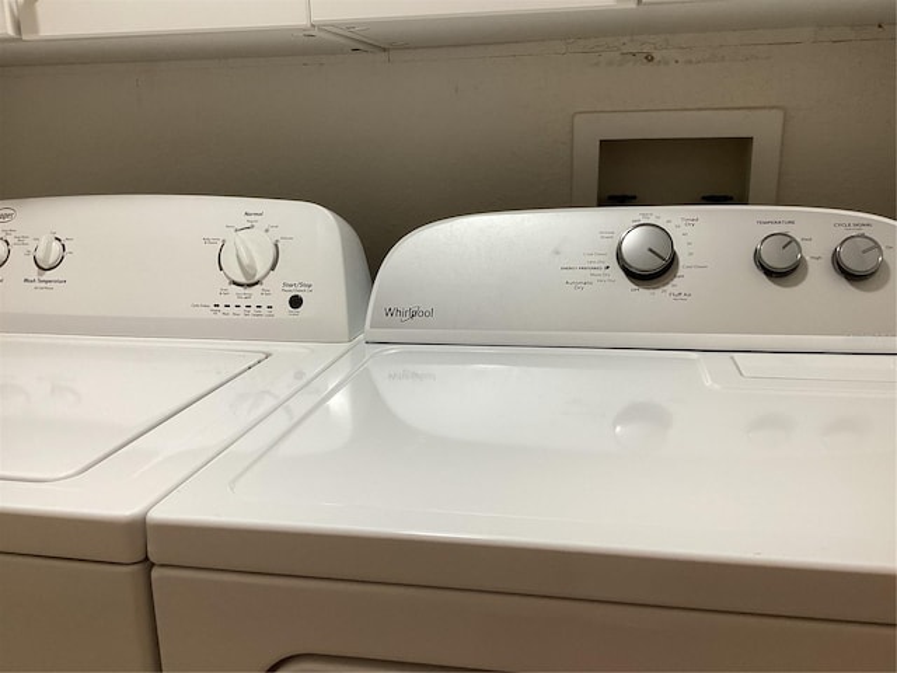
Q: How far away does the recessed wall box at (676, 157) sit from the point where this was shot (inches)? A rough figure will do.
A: 63 in
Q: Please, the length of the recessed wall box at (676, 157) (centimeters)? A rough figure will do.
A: 26 cm
